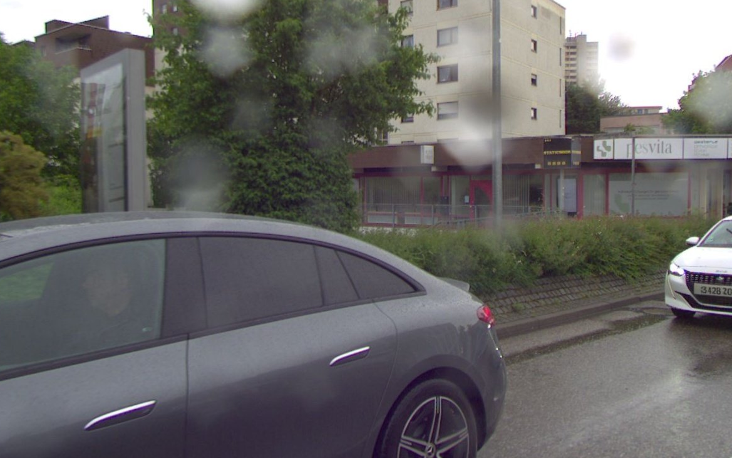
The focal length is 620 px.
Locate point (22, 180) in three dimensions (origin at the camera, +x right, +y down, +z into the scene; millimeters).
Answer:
(-3988, -542, 7116)

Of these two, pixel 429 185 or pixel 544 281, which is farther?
pixel 429 185

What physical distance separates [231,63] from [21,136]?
2648mm

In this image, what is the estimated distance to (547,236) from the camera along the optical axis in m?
9.70

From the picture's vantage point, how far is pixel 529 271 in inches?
370

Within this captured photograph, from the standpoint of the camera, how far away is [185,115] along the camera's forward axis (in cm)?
810

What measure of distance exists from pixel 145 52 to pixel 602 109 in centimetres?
7566

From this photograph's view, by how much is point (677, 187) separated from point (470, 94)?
21173 millimetres

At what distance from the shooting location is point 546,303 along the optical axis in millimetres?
9036

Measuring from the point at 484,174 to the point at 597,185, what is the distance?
863 centimetres

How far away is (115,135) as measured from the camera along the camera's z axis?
6003 mm

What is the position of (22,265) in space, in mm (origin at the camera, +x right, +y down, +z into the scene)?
(-1156, 118, 2070)

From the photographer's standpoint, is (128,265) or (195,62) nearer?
(128,265)

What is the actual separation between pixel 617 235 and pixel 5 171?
952 centimetres

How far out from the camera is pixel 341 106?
8844 millimetres

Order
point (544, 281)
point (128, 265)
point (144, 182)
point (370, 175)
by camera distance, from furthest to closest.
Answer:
point (370, 175)
point (544, 281)
point (144, 182)
point (128, 265)

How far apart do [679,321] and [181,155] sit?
23.3ft

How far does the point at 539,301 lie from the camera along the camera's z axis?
8954 millimetres

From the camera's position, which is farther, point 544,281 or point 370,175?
point 370,175

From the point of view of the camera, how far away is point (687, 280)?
8.23m

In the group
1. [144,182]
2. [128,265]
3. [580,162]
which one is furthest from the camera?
[580,162]

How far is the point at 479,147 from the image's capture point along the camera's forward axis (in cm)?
2768

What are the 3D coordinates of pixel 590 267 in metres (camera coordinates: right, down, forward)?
(3.78, 0.61, 10.56)
